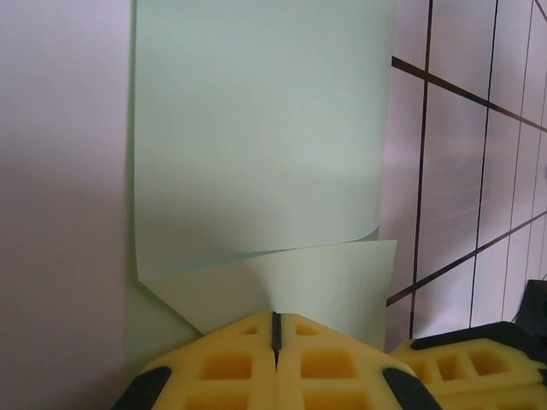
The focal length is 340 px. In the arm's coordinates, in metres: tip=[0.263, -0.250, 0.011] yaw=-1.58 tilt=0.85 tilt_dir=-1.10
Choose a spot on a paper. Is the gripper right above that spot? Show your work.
Paper: pixel (261, 96)
Going straight down, the gripper lands at: (266, 325)
Gap right in the picture ≈ -0.003 m
Gap up in the picture ≈ 0.064 m
Picture right, in the arm's axes = (cos(yaw), sin(yaw)) = (cos(-1.58), sin(-1.58)) = (-0.009, -1.000)
Picture up, in the arm's axes = (-sin(yaw), cos(yaw)) = (1.000, -0.009)
Move = gap right × picture right + gap up × picture up = -0.003 × (-0.009, -1.000) + 0.064 × (1.000, -0.009) = (0.064, 0.002) m
New position = tip + move = (0.263, -0.250) + (0.064, 0.002) = (0.327, -0.248) m
Length of the move = √(0.064² + 0.002²) = 0.064 m
Lined up (within 0.02 m)? 0.064 ≥ 0.02, so no
